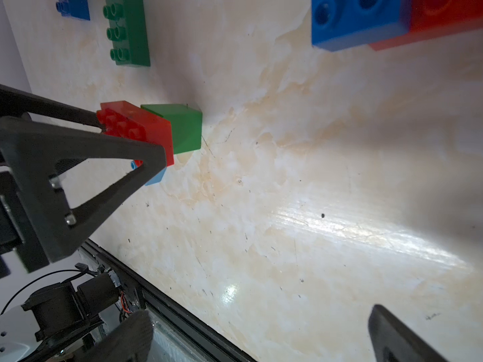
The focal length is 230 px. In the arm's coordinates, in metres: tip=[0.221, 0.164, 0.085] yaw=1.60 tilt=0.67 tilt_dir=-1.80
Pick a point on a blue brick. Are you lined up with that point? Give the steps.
Blue brick: at (348, 22)
Where the gripper would land if it went straight down: (332, 244)
Offset right in the image: about 0.011 m
Offset up in the image: about 0.109 m
Image right, in the arm's axes = (cos(yaw), sin(yaw)) = (cos(1.60), sin(1.60)) = (-0.029, 1.000)
Image up, in the arm's axes = (-sin(yaw), cos(yaw)) = (-1.000, -0.029)
Move = offset right * image right + offset up * image up = 0.011 * (-0.029, 1.000) + 0.109 * (-1.000, -0.029) = (-0.109, 0.008) m
New position = tip + move = (0.221, 0.164) + (-0.109, 0.008) = (0.112, 0.172) m
Distance to move = sqrt((-0.109)^2 + 0.008^2) = 0.109 m
Lined up (within 0.02 m)? 0.109 >= 0.02, so no
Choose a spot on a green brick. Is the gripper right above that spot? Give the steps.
Green brick: at (123, 13)
Where the gripper would land if it went straight down: (332, 244)
Offset right in the image: about -0.197 m
Offset up in the image: about 0.160 m
Image right, in the arm's axes = (cos(yaw), sin(yaw)) = (cos(1.60), sin(1.60)) = (-0.029, 1.000)
Image up, in the arm's axes = (-sin(yaw), cos(yaw)) = (-1.000, -0.029)
Move = offset right * image right + offset up * image up = -0.197 * (-0.029, 1.000) + 0.160 * (-1.000, -0.029) = (-0.154, -0.202) m
New position = tip + move = (0.221, 0.164) + (-0.154, -0.202) = (0.067, -0.038) m
Distance to move = sqrt((-0.154)^2 + (-0.202)^2) = 0.254 m
Lined up (within 0.02 m)? 0.254 >= 0.02, so no
